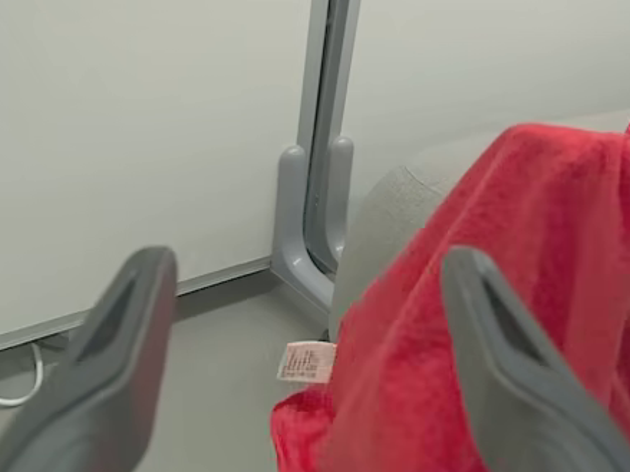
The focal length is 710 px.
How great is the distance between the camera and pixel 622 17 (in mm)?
1186

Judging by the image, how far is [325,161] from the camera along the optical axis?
952 mm

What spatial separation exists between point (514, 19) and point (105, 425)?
1.06 metres

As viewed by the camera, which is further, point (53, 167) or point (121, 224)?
point (121, 224)

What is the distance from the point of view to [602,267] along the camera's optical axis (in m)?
0.22

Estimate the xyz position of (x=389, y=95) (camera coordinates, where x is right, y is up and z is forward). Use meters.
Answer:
(0.104, 0.196, 0.963)

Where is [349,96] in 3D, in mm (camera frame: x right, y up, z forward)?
(46, 186, 923)

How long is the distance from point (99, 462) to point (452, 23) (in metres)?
0.97

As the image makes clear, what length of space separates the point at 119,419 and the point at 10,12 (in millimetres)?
644

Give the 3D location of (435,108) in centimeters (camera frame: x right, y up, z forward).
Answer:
(17.9, 19.1, 103.0)

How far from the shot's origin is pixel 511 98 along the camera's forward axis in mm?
1119

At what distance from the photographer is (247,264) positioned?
95.8 centimetres

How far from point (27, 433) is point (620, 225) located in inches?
7.58

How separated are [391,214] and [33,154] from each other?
36.4 cm

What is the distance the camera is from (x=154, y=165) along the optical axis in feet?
2.60

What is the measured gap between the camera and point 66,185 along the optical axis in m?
0.74

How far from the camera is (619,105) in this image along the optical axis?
131.9 cm

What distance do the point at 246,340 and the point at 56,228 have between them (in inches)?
11.80

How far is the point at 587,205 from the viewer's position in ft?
0.74
